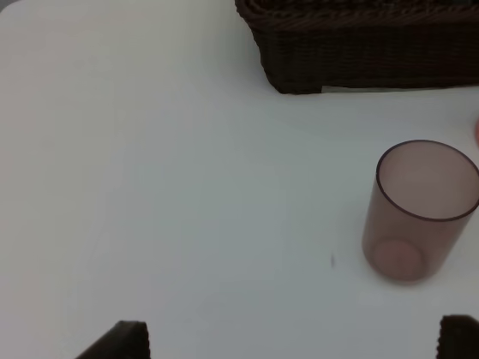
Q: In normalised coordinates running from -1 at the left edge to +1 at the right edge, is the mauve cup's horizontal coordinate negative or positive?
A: positive
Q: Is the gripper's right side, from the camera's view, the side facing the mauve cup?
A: yes
